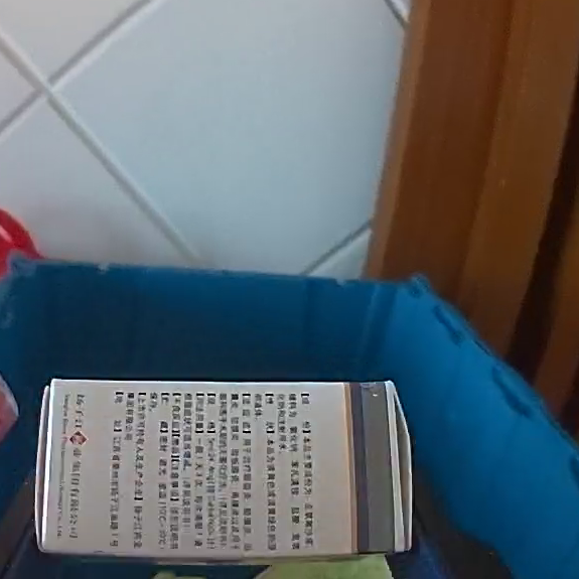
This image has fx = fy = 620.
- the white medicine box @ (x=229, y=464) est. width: 29 mm.
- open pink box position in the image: No open pink box in this image.
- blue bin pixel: (x=491, y=396)
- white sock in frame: No.
